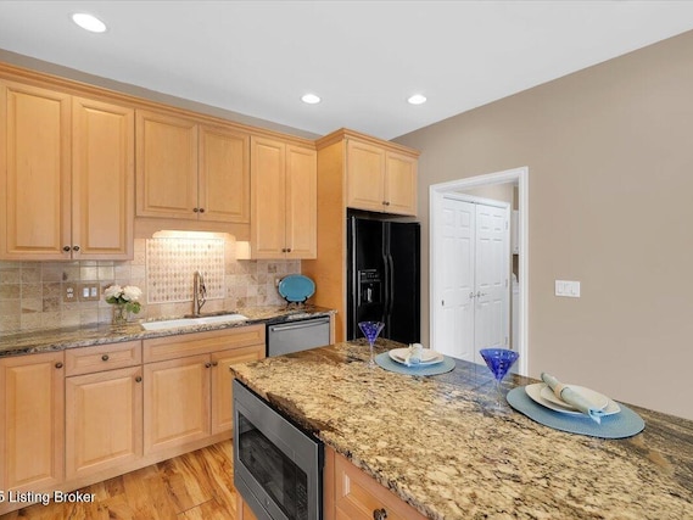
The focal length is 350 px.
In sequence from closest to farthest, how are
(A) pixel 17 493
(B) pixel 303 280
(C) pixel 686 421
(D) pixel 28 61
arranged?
(C) pixel 686 421 → (A) pixel 17 493 → (D) pixel 28 61 → (B) pixel 303 280

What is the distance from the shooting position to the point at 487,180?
2.89 meters

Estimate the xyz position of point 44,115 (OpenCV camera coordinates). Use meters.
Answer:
(-1.76, -0.84, 2.04)

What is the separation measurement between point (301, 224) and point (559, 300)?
2.12 m

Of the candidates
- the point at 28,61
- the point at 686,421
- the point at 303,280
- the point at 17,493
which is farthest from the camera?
the point at 303,280

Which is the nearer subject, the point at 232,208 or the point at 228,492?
the point at 228,492

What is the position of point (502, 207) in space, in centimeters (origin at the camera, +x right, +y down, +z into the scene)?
(195, -65, 434)

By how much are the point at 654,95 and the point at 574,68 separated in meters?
0.51

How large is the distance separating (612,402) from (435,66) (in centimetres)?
213

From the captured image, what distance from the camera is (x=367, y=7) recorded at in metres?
1.77

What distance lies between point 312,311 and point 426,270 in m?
1.19

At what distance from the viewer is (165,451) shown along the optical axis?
226cm

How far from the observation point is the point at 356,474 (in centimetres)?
91

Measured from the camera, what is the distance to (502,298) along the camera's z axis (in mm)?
4419

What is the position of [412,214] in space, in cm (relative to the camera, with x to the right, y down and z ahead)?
(66, -45, 349)

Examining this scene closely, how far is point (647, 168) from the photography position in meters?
2.08

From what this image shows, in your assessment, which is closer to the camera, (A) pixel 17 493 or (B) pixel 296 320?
(A) pixel 17 493

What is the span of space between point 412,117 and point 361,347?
2.28 metres

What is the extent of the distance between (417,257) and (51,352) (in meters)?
2.76

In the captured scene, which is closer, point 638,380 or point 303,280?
point 638,380

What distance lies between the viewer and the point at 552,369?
2484 mm

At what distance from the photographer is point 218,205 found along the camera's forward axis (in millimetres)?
2687

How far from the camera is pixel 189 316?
2.78 metres
